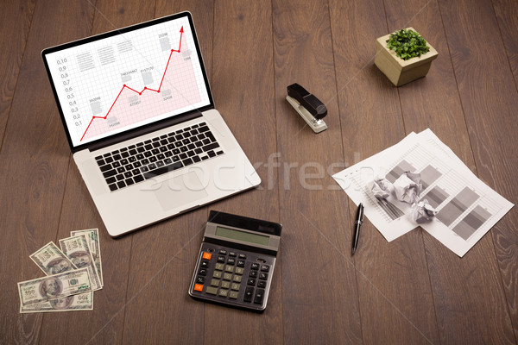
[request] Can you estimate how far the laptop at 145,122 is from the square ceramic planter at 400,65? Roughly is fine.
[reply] That's roughly 0.6 m.
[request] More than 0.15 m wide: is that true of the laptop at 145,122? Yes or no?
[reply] yes
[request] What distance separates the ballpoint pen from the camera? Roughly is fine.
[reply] 1.6 m from the camera.
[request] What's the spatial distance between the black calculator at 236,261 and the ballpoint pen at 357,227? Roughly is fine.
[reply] Looks like 0.3 m.
